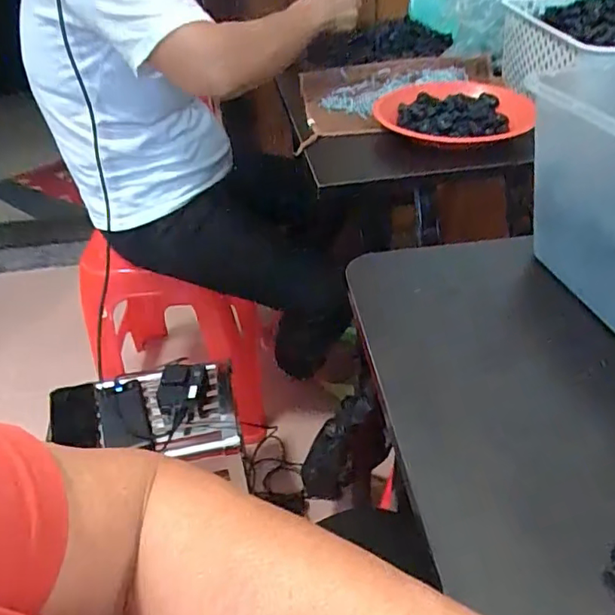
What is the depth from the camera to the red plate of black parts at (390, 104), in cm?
70.6
